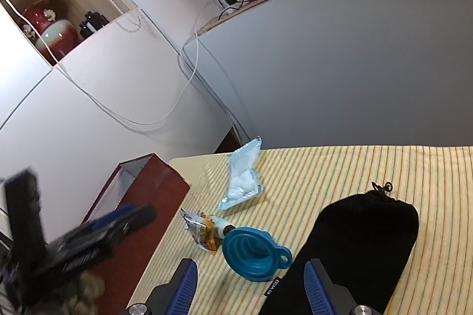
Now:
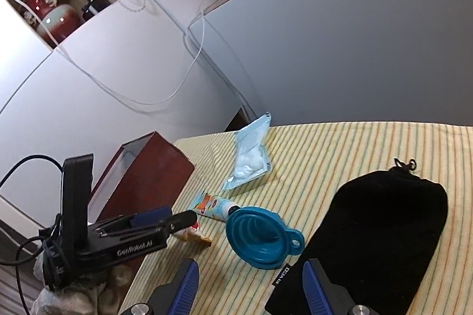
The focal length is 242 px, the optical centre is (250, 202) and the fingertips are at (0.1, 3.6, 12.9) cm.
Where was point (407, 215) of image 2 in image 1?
[381, 232]
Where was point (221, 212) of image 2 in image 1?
[216, 230]
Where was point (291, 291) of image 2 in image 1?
[283, 299]
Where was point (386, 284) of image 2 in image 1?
[363, 292]
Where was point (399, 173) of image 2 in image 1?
[375, 196]
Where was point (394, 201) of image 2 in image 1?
[370, 221]
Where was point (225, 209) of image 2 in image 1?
[220, 228]
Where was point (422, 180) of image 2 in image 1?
[396, 201]
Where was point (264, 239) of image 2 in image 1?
[256, 255]
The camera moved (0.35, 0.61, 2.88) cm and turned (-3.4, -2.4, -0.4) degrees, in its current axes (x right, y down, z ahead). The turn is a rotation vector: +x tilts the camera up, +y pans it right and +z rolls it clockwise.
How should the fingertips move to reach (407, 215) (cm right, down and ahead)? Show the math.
In image 1: (381, 232)
Lens distortion: too large to triangulate
Depth ~ 14.6 cm
Right of the camera ~ 11.1 cm
Down from the camera ~ 0.9 cm
Offset = (right, down, depth) - fingertips = (11.1, 0.9, 14.6) - (0.1, 3.6, 12.9) = (11.0, -2.7, 1.7) cm
Would closing now pinch that exact spot? no
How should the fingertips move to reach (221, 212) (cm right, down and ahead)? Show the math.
In image 1: (216, 230)
Lens distortion: small
Corrected for the turn = (216, 230) rotated by (3.4, 2.4, 0.4) degrees = (226, 215)
Disparity in x = 226 - 221 = 5 px, too small to triangulate
Depth ~ 27.9 cm
Right of the camera = (x - centre x) * depth / focal length = (221 - 250) * 27.9 / 242 = -3.3 cm
Down from the camera = (y - centre y) * depth / focal length = (212 - 202) * 27.9 / 242 = 1.2 cm
Offset = (right, down, depth) - fingertips = (-3.3, 1.2, 27.9) - (0.1, 3.6, 12.9) = (-3.4, -2.4, 15.0) cm
Would closing now pinch that exact spot? no
